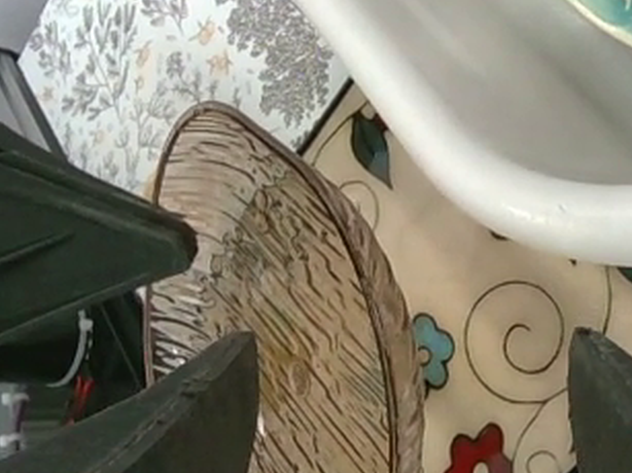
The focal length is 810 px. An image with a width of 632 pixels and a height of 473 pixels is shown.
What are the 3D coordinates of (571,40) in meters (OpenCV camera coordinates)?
(0.104, -0.080, 0.319)

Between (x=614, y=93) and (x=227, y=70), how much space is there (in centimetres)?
26.1

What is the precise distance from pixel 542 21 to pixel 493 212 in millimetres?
188

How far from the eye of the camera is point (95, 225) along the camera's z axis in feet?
0.831

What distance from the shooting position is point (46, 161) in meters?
0.262

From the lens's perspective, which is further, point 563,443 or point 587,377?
point 563,443

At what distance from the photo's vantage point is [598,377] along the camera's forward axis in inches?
4.66

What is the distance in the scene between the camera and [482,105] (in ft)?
0.699

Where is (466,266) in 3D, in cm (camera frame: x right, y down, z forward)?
(6.4, 1.3, 33.9)

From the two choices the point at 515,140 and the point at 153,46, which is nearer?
the point at 515,140

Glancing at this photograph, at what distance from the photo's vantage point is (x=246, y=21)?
492 mm

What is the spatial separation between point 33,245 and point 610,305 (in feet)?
0.644

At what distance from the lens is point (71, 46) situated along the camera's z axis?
0.644 metres

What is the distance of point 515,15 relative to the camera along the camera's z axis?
329 mm

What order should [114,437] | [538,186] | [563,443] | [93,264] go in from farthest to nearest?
[563,443] → [93,264] → [538,186] → [114,437]

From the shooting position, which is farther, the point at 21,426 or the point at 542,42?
the point at 21,426

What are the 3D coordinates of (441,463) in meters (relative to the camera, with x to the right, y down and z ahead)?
(0.052, 0.095, 0.333)

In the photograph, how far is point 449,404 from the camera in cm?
33.4

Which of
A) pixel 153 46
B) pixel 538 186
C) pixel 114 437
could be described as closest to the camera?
pixel 114 437

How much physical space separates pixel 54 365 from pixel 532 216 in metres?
0.435

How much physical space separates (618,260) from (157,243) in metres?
0.151

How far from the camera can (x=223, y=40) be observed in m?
0.506

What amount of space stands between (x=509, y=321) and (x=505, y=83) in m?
0.109
